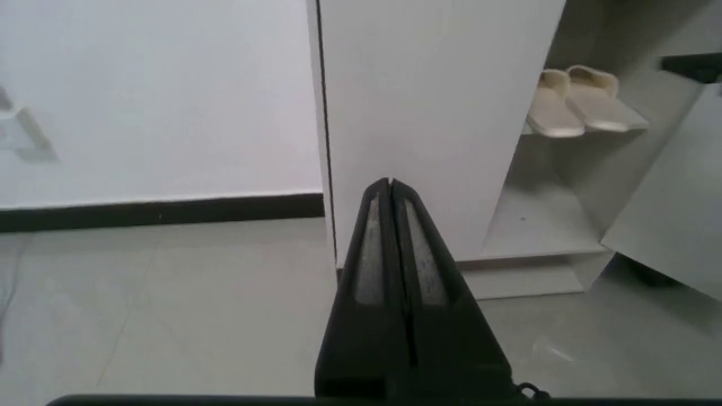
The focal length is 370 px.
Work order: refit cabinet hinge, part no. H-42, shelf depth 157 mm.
Check: the surface at (636, 98) nearer than 9 inches to camera? Reply YES or NO.
NO

Which one is closer to the lens, the surface at (336, 219) or the surface at (406, 131), in this image?
It's the surface at (406, 131).

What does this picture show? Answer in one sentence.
A black two-fingered gripper points toward a white cabinet that stands open, with a pair of pale slippers on a shelf inside.

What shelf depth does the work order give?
157 mm

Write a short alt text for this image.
Gripper facing an open shoe cabinet

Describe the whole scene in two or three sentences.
A dark gripper with two tapered fingers reaches up from the bottom of the view, over a shiny, pale floor. Behind it is a white cabinet, open on the right, where light-coloured slippers sit on a shelf. To the left is a plain white wall with a black baseboard.

Which one's further back, the surface at (439, 160) or the surface at (276, 68)?
Looks like the surface at (276, 68).

What's the z-distance of the floor near (168, 305) from the camera, in inches?
The floor near (168, 305) sits about 23.3 inches away.

